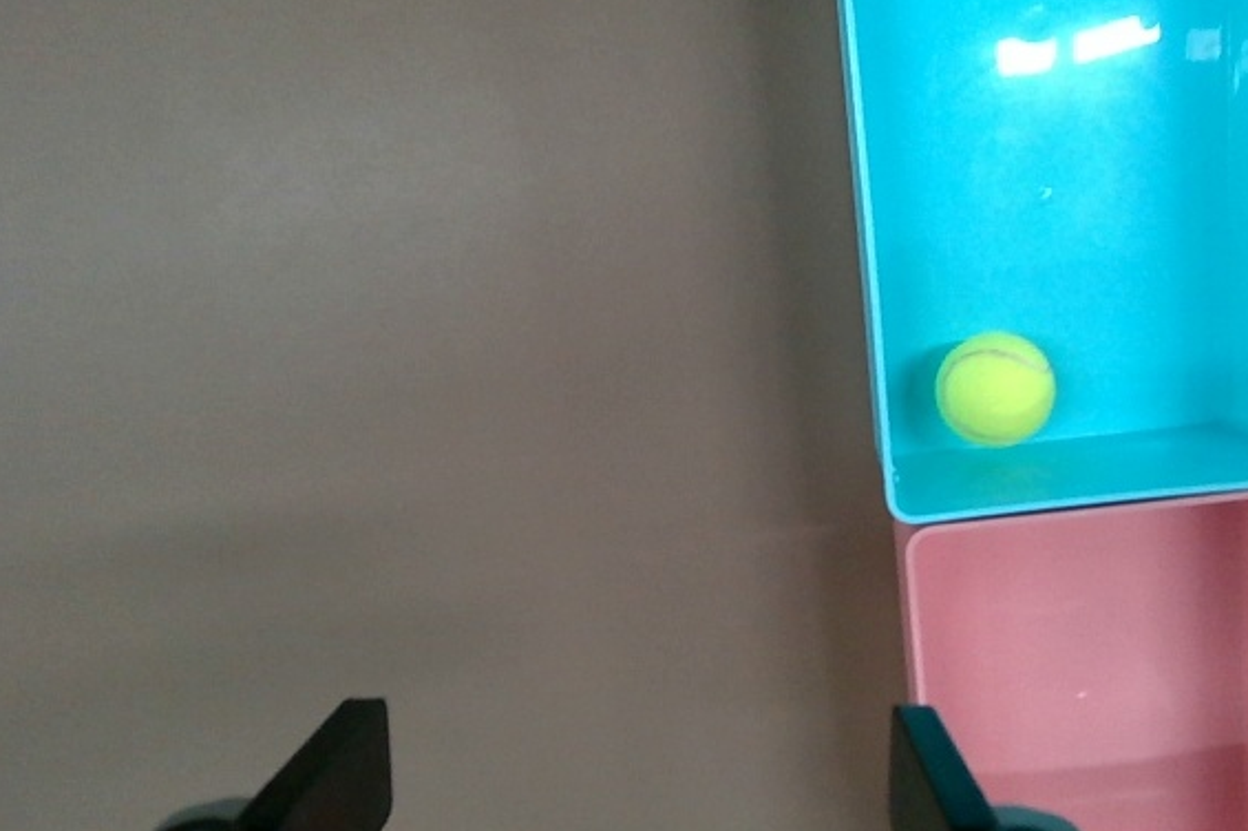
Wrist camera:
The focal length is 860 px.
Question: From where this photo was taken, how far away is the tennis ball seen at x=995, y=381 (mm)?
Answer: 472 millimetres

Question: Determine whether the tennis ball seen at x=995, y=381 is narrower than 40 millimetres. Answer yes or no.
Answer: No

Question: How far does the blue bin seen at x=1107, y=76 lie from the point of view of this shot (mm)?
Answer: 494 millimetres

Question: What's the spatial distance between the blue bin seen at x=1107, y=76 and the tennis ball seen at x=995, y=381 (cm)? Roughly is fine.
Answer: 19 centimetres

